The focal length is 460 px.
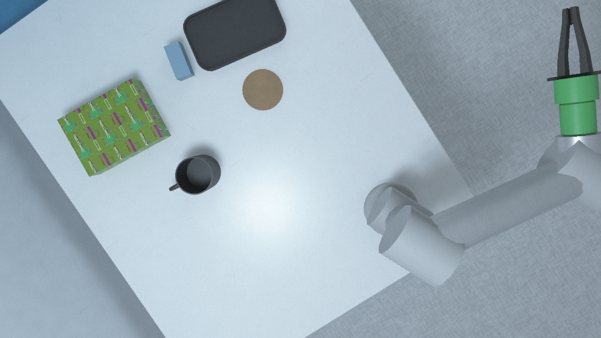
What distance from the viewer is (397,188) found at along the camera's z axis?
1.14 meters

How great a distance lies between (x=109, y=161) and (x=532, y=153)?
1.51 meters

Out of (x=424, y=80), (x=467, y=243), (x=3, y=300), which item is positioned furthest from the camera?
(x=424, y=80)

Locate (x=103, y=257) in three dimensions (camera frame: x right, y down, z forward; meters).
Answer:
(-0.553, 0.248, 1.287)

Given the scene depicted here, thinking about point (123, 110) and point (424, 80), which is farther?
point (424, 80)

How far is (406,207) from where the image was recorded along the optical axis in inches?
32.90

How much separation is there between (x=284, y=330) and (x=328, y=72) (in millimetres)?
688

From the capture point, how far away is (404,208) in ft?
2.77

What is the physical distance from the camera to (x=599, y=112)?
1.75 m

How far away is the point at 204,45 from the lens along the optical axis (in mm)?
1158

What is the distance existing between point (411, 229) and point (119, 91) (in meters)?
0.77

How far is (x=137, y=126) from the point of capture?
1.12 meters

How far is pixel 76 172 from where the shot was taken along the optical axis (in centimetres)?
120.0

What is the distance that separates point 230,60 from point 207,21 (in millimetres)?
116

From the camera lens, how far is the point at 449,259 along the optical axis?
30.56 inches

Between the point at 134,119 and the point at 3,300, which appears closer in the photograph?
the point at 3,300

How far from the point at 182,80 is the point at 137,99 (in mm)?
123

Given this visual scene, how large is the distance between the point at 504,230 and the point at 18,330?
3.063 ft

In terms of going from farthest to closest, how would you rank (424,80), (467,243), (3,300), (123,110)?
1. (424,80)
2. (123,110)
3. (3,300)
4. (467,243)

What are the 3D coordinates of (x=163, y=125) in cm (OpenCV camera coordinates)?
(-34.8, -11.0, 116.2)

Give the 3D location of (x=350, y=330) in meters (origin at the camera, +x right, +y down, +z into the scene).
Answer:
(0.202, 0.656, 1.858)

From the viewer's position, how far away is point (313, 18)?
1147 mm

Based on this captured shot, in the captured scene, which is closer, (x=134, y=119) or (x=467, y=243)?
(x=467, y=243)
